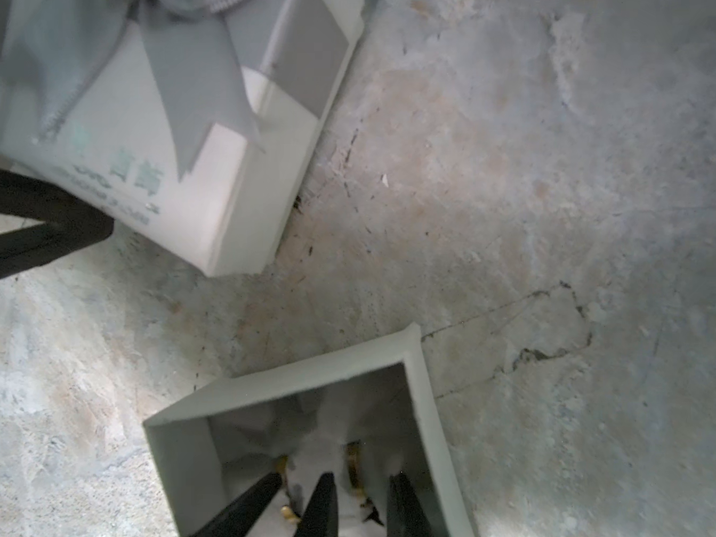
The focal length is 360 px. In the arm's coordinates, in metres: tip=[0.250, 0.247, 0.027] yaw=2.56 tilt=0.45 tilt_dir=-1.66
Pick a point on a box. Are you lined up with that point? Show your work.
Box: pixel (215, 215)
Spot straight below the gripper: (370, 463)
Error right in the picture ≈ -0.031 m
Error up in the picture ≈ 0.068 m
Picture right, in the arm's axes = (cos(yaw), sin(yaw)) = (cos(2.56), sin(2.56)) = (-0.836, 0.549)
Picture up, in the arm's axes = (-sin(yaw), cos(yaw)) = (-0.549, -0.836)
Move = error right · picture right + error up · picture up = -0.031 · (-0.836, 0.549) + 0.068 · (-0.549, -0.836) = (-0.011, -0.074) m
New position = tip + move = (0.250, 0.247) + (-0.011, -0.074) = (0.239, 0.173) m
Length of the move = √((-0.011)² + (-0.074)²) = 0.075 m
Lined up (within 0.02 m)? 0.075 ≥ 0.02, so no
